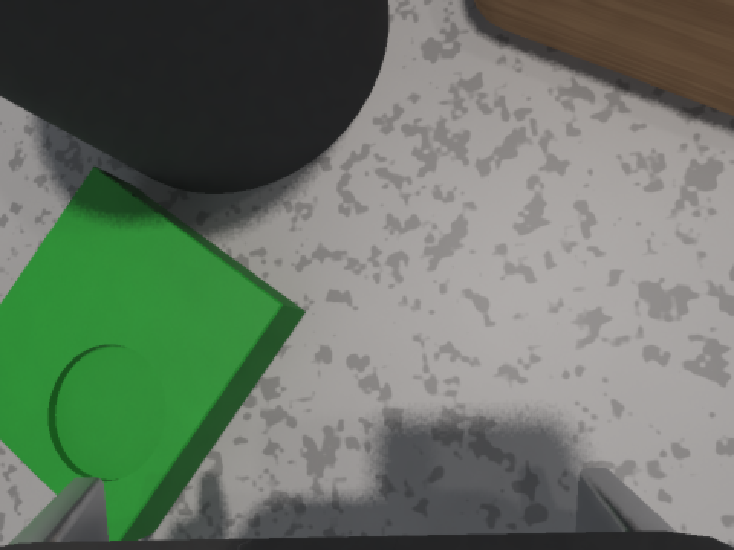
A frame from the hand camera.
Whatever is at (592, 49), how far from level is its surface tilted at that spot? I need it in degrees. 90
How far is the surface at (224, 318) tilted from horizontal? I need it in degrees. 0
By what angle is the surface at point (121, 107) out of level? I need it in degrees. 90
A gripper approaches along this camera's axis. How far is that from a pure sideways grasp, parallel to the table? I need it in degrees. 75
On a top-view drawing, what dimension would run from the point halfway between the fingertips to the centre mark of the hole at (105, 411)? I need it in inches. 3
